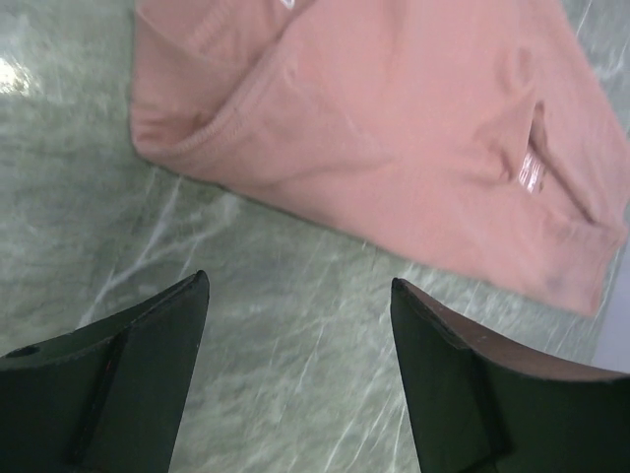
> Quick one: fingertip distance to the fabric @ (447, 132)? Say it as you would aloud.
Eighteen centimetres.
